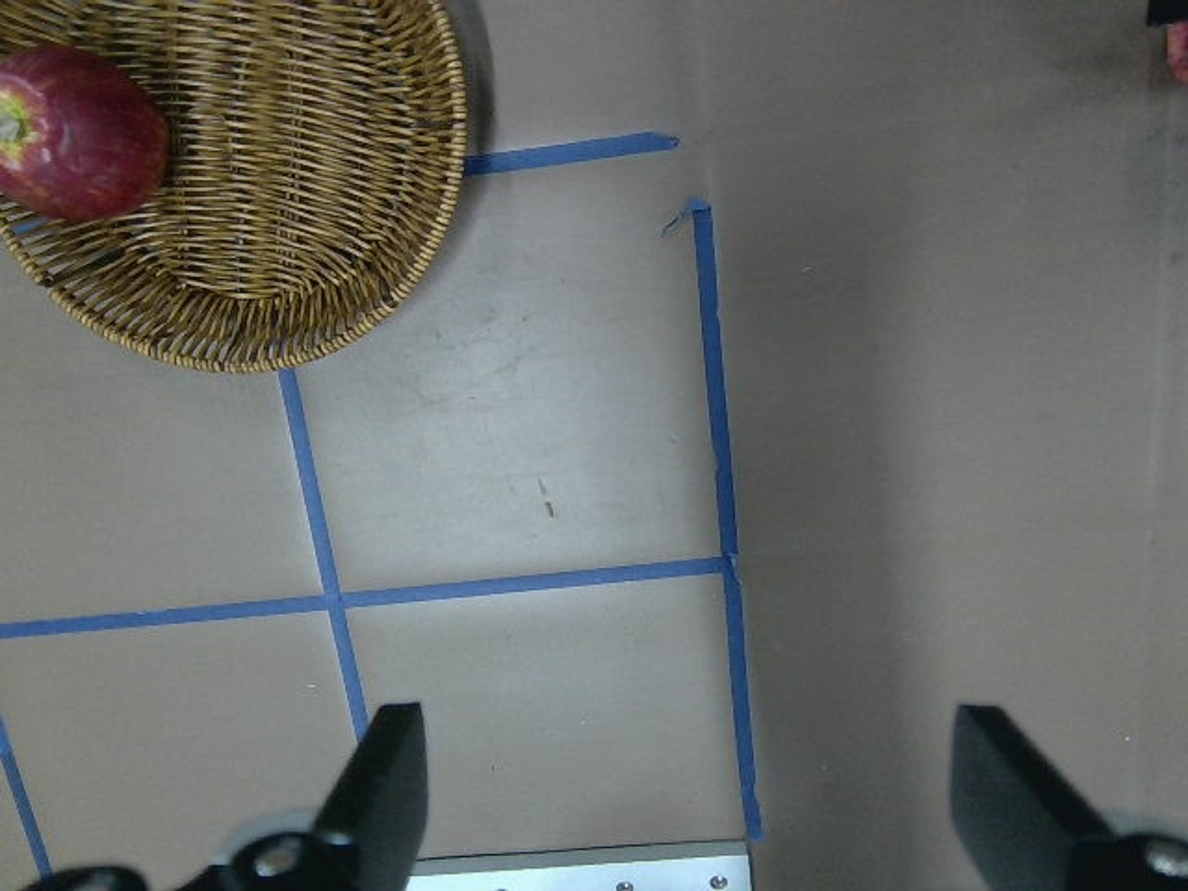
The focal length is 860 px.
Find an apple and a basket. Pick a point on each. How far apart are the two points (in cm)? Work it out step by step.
Apple: at (84, 134), depth ≈ 38.7 cm
Basket: at (299, 214), depth ≈ 45.1 cm
Gap in the image plane ≈ 7.8 cm
Depth gap = 45.1 - 38.7 = 6.4 cm
Total distance = √(gap in the image plane² + depth gap²) = √(7.8² + 6.4²) = 10.1 cm
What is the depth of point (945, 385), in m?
0.469
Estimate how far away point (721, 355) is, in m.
0.469
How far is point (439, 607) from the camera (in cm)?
51.3
